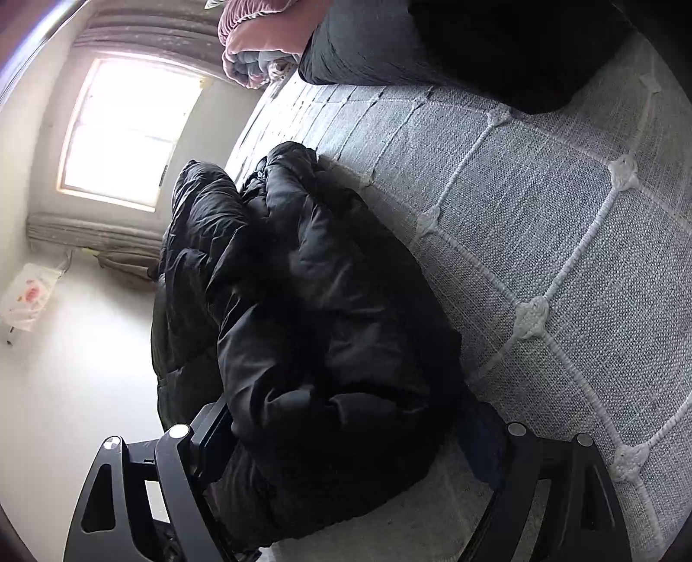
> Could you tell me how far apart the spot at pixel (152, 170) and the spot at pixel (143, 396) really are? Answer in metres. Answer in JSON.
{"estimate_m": 1.87}
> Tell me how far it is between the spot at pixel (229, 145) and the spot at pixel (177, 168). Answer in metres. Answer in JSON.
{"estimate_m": 0.50}
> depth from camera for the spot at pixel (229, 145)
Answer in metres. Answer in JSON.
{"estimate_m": 1.85}
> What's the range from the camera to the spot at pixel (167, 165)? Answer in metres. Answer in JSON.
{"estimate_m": 1.70}
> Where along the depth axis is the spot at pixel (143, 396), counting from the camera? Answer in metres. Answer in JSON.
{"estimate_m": 1.42}
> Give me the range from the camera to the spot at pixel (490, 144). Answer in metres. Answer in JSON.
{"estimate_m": 0.11}
